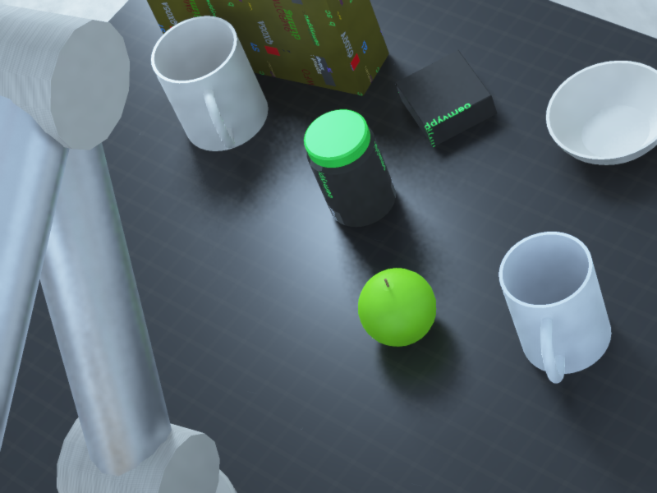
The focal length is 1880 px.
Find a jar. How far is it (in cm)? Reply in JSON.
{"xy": [349, 168], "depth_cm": 175.7}
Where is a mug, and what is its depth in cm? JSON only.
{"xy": [565, 322], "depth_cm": 160.0}
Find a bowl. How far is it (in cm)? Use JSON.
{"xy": [606, 112], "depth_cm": 182.4}
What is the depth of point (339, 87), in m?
1.941
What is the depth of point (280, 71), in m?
1.971
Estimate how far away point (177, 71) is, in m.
1.949
